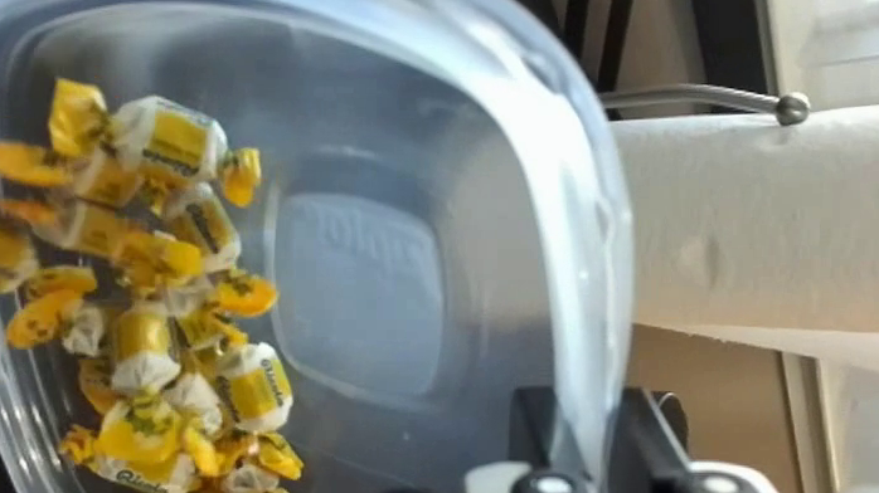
**If I flick the candy located at (251,377) sideways toward whichever left-or-right border of the image is closest, does it go right or left?
(A) left
(B) right**
(A) left

**Would the candy located at (251,377) be left of centre in a horizontally flipped copy of this image?
(A) no
(B) yes**
(A) no

